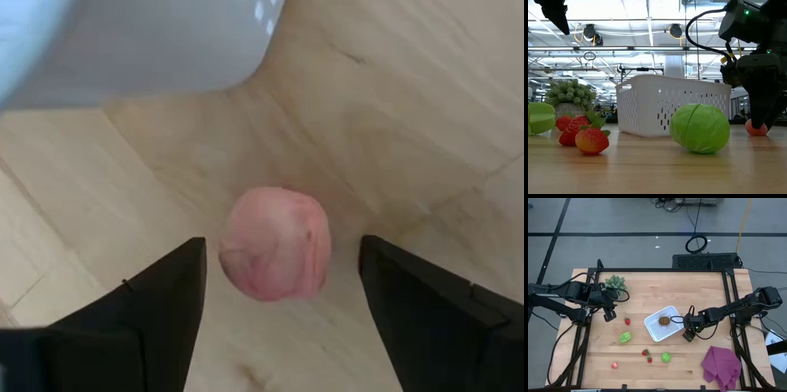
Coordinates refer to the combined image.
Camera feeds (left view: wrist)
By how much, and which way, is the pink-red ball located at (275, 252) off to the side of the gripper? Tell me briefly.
Just about 0.3 cm to the left.
